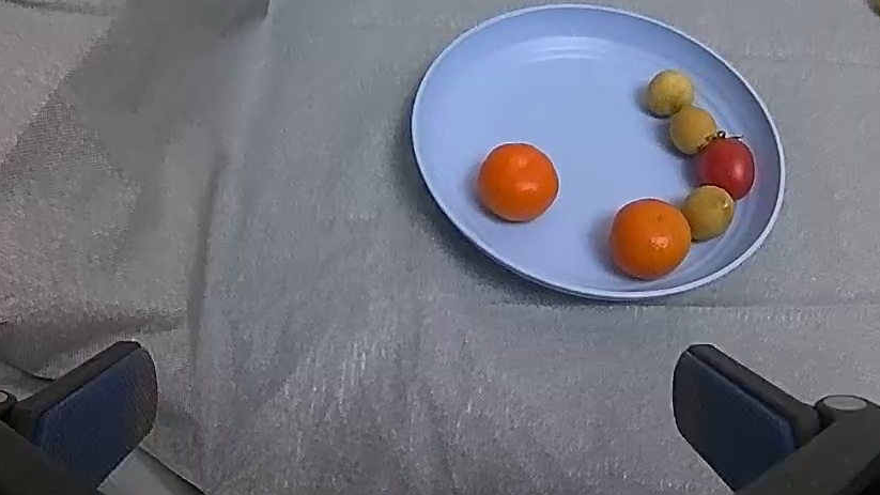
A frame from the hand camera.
Operator: Q: distance between the small orange at (516, 180) and the red tomato at (724, 165) in inches? Leave out the unit.
Robot: 4.3
Operator: gripper aperture needed for the small orange at (516, 180) in inches? Leave out the unit.
Robot: 1.5
Operator: From the camera, how far is the yellow-green fruit at (670, 88) in inches? Leave out the unit.
Robot: 16.7
Operator: Not the pixel distance, the real one: how far is the yellow-green fruit at (670, 88) from the blue plate at (558, 78) in inches? Leave out the unit.
Robot: 2.5
